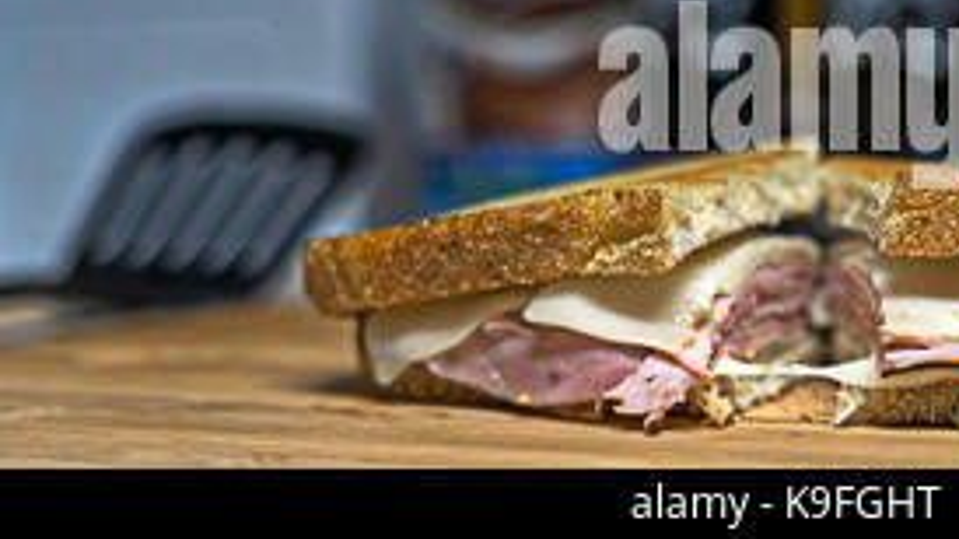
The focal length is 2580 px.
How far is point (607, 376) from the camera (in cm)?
52.6
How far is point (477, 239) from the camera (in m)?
0.539
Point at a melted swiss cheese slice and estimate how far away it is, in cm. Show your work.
Pixel: (582, 306)
Edges: (369, 344), (817, 260)
Size in pixels = √((817 - 369)² + (344 - 260)²) = 456 px
Actual size ≈ 9.4 cm
Depth = focal length × actual size / size in pixels = 2580 × 9.4 / 456 = 53.2 cm
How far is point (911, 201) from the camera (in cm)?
52.4
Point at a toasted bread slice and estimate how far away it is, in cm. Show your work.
Pixel: (565, 232)
Edges: (306, 285), (813, 180)
Size in pixels = √((813 - 306)² + (285 - 180)²) = 518 px
Actual size ≈ 10.8 cm
Depth = focal length × actual size / size in pixels = 2580 × 10.8 / 518 = 53.8 cm
